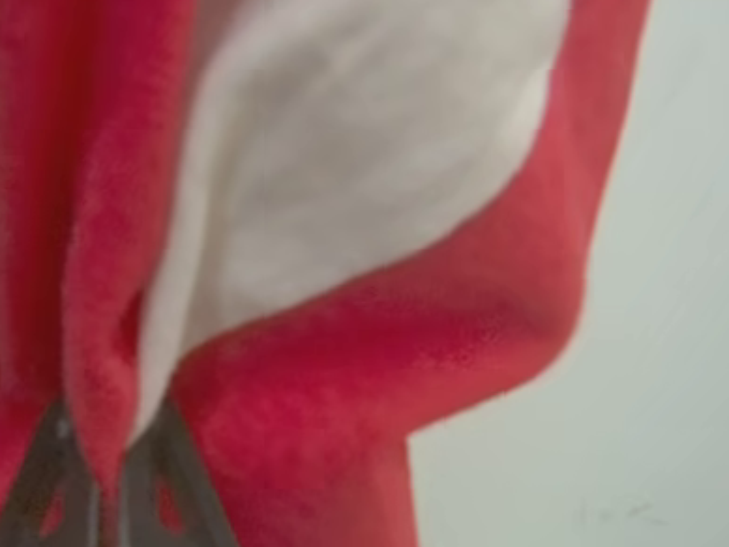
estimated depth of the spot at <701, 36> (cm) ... 51.4
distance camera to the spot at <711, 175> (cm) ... 53.3
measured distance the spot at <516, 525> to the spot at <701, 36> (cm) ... 32.1
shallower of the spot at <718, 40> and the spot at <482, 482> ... spot at <718, 40>
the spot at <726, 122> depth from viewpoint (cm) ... 52.3
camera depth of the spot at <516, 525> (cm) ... 64.0
